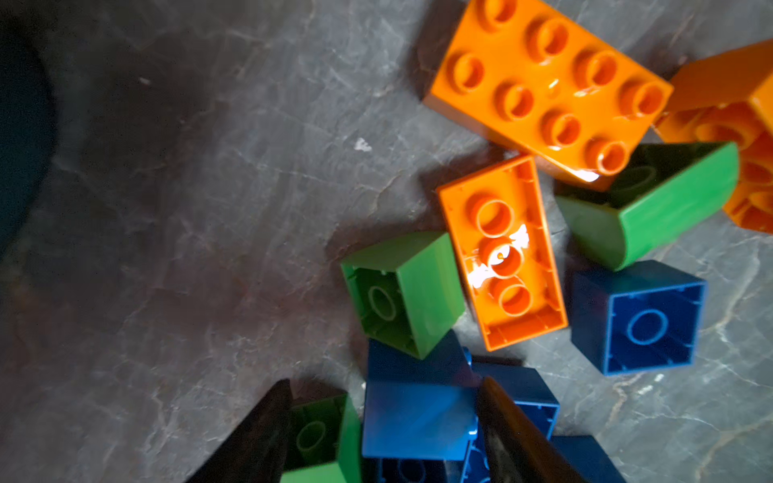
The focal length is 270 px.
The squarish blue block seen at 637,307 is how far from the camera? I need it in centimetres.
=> 9.7 centimetres.
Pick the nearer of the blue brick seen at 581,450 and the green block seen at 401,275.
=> The green block.
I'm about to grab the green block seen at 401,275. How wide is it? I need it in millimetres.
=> 41 millimetres.
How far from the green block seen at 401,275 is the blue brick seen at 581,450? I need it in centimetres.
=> 13.5 centimetres.
